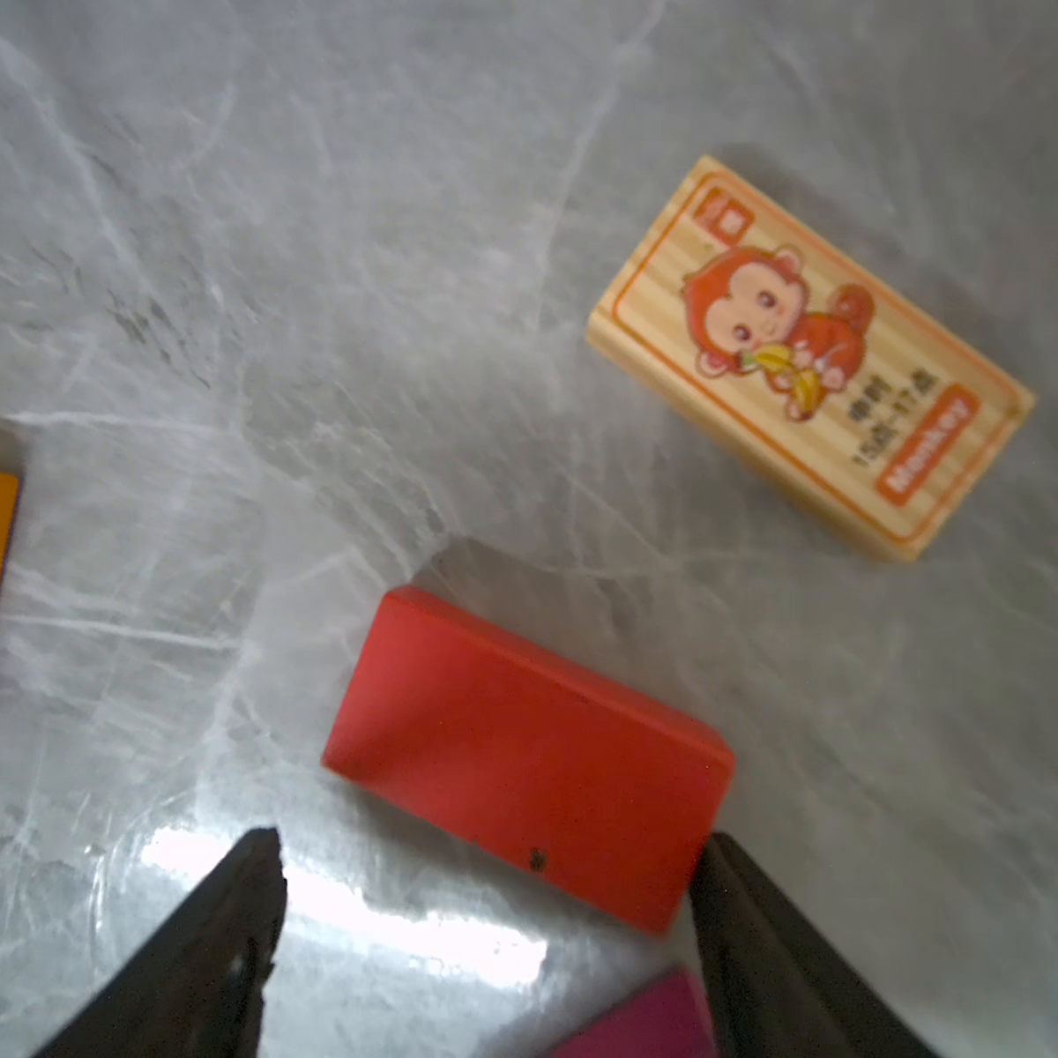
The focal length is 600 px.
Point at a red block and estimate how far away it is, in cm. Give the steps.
Location: (543, 762)
Edge pixels: (354, 673), (704, 841)
Size in pixels = √((704 − 354)² + (841 − 673)²) = 388 px
Real size ≈ 5.9 cm
Depth = focal length × real size / size in pixels = 600 × 5.9 / 388 = 9.1 cm
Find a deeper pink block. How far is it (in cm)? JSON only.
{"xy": [661, 1023], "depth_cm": 10.1}
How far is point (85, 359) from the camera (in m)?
0.12
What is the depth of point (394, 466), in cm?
11.2
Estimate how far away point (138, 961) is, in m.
0.07
